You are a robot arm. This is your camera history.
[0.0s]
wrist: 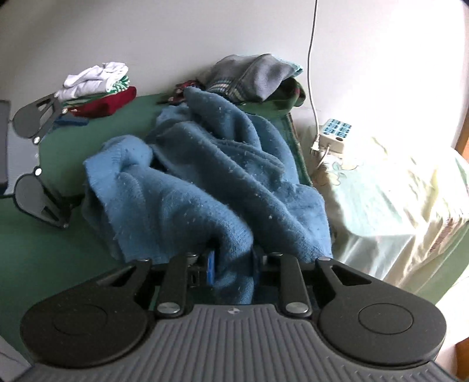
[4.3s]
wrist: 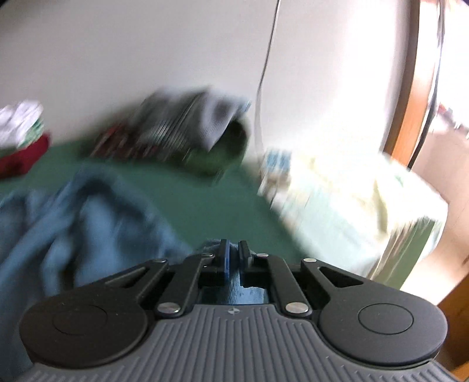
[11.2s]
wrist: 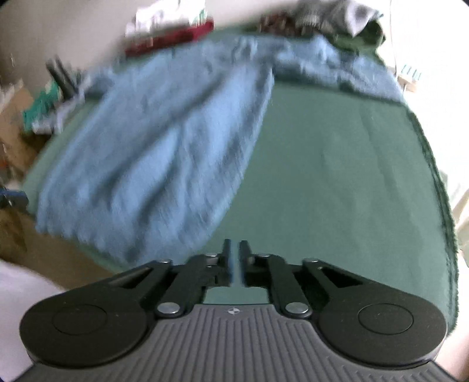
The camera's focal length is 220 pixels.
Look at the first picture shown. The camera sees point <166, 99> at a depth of 0.556m.
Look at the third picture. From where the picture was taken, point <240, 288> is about 0.153m away.
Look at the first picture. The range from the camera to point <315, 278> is 0.079m.
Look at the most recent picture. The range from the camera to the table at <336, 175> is 0.190m.
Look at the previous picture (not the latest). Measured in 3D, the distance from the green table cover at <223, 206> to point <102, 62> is 0.471m.
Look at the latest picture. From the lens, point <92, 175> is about 0.255m away.
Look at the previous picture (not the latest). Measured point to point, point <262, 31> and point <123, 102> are 0.418m apart.
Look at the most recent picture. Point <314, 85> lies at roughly 0.275m from the camera.
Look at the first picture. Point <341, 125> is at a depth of 0.595m.
